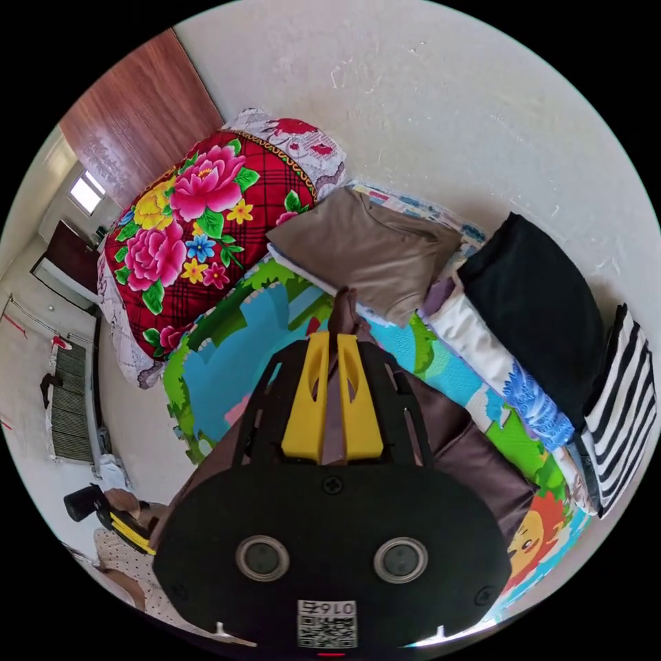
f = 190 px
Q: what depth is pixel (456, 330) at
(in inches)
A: 15 inches.
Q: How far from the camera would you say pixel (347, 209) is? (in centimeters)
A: 66 centimeters.
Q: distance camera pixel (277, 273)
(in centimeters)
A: 66 centimeters.
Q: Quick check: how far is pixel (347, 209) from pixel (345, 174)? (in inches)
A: 10 inches.
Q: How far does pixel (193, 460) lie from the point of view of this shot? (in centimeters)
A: 49 centimeters.
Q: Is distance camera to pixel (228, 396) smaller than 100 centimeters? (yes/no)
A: Yes.
